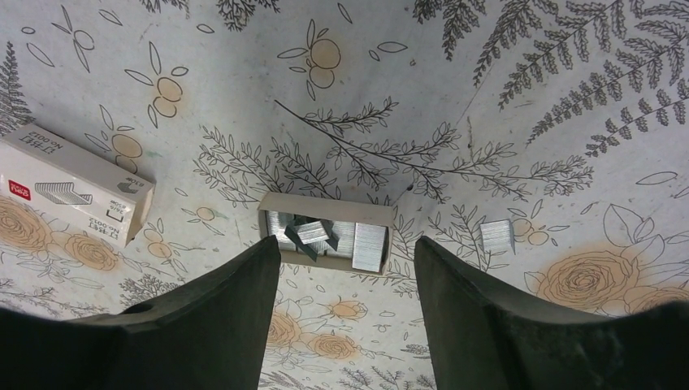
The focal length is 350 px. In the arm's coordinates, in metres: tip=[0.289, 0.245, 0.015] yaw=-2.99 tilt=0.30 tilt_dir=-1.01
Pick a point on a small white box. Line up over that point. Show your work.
Small white box: pixel (56, 178)
Spot straight below the gripper: (345, 242)
Error right in the image ~ -0.117 m
Error up in the image ~ 0.029 m
Image right, in the arm's axes = (cos(yaw), sin(yaw)) = (cos(-2.99), sin(-2.99)) = (-0.989, -0.151)
Image up, in the arm's axes = (-sin(yaw), cos(yaw)) = (0.151, -0.989)
Move = error right * image right + error up * image up = -0.117 * (-0.989, -0.151) + 0.029 * (0.151, -0.989) = (0.120, -0.011) m
Target = tip + move = (0.289, 0.245) + (0.120, -0.011) = (0.409, 0.234) m
Distance to move = sqrt(0.120**2 + (-0.011)**2) = 0.121 m
Lined up before the move (within 0.02 m)? 0.121 >= 0.02, so no
